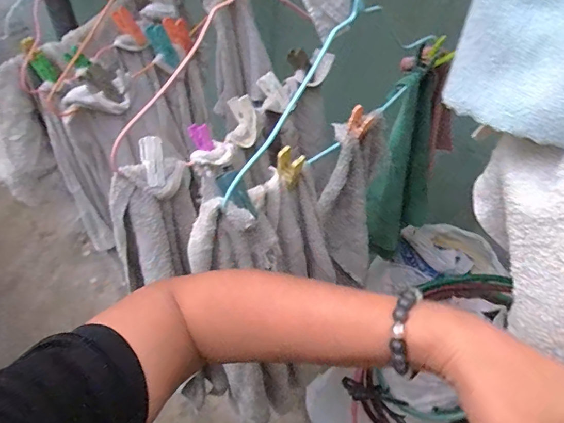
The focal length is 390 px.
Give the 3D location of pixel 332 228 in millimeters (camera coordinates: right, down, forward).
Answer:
(79, 27, 622)

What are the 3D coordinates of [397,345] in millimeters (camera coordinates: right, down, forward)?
(73, 84, 248)

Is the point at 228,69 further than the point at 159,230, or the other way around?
the point at 228,69

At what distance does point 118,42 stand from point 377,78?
1.520 ft

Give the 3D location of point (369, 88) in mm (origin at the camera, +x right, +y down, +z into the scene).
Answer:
(148, -209, 671)

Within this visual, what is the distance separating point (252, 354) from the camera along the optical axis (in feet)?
0.988

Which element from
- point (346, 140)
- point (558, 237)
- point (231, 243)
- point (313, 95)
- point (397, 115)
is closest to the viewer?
point (558, 237)

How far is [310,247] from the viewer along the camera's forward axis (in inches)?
21.83

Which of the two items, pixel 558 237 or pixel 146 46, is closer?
pixel 558 237

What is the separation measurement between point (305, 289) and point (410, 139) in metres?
0.441

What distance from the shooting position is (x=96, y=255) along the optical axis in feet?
6.152

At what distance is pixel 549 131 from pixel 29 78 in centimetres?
67.2

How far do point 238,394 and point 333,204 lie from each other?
37.4 cm

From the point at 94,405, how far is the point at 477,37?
34.0 cm

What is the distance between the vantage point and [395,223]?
78.4cm

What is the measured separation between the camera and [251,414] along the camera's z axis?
721mm

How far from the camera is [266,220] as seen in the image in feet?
1.515

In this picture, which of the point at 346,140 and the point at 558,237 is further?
the point at 346,140

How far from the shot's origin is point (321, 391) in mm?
1319

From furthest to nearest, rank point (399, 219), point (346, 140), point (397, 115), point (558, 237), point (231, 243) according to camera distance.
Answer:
point (399, 219)
point (397, 115)
point (346, 140)
point (231, 243)
point (558, 237)

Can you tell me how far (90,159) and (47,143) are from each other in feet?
0.400

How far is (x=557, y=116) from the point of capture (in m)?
0.232

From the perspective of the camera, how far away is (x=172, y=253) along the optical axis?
551 millimetres
